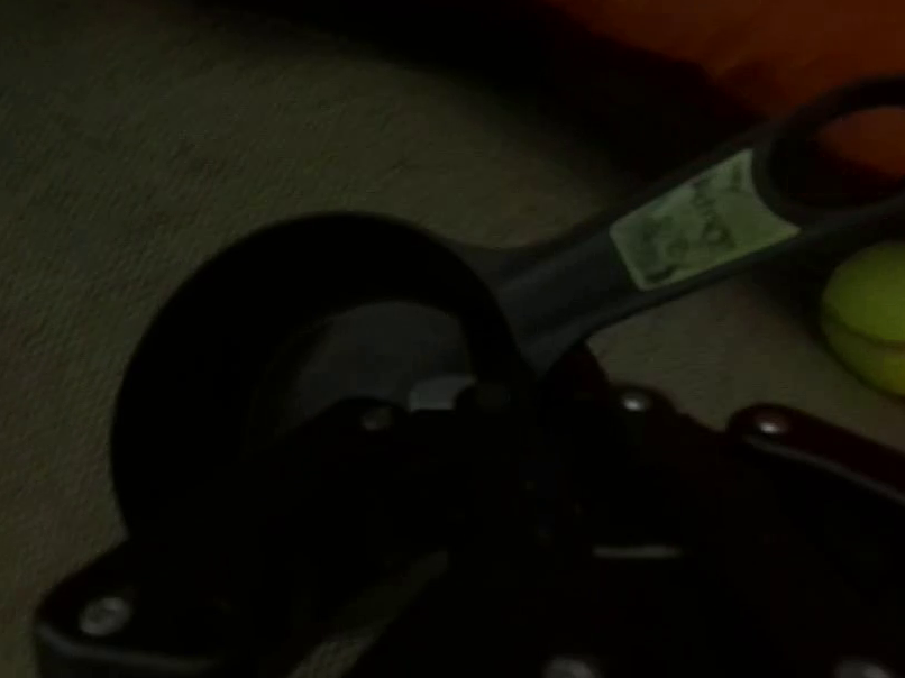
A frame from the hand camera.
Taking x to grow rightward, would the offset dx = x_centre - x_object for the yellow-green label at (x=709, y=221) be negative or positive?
negative

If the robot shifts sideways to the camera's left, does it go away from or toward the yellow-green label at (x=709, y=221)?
away from

